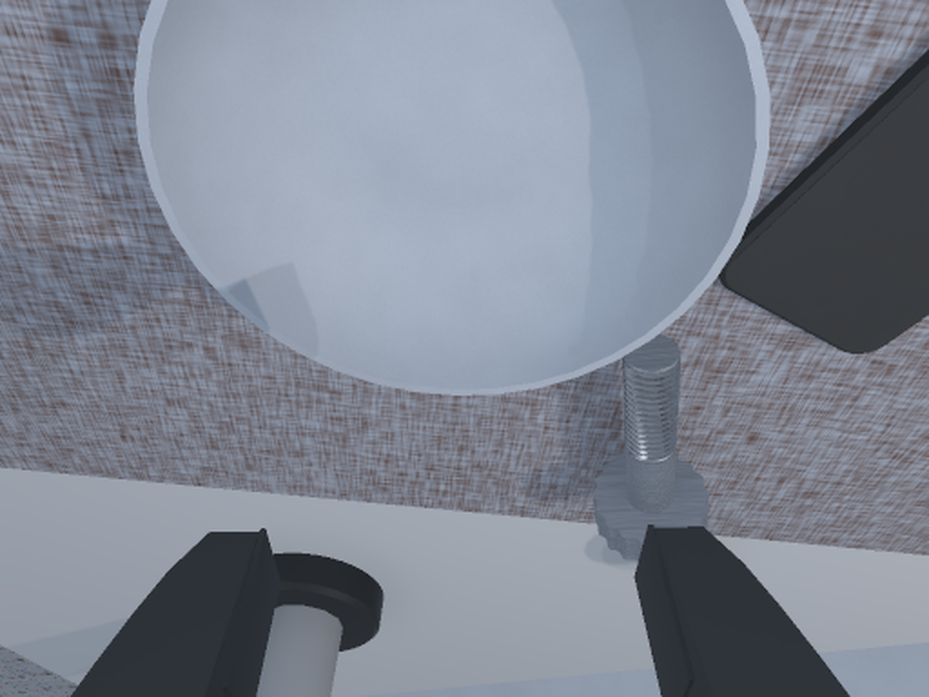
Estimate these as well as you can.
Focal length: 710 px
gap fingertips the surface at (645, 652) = 16.2 in
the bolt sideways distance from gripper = 2.9 in to the right
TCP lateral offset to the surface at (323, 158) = 1.6 in to the left
